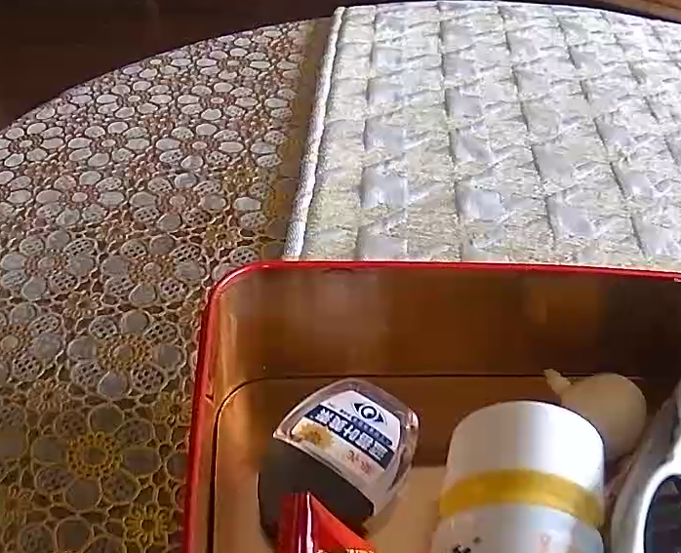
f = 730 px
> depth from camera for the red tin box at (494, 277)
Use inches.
8.2 inches
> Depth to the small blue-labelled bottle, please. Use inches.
8.0 inches
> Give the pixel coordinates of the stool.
Can't see any stool
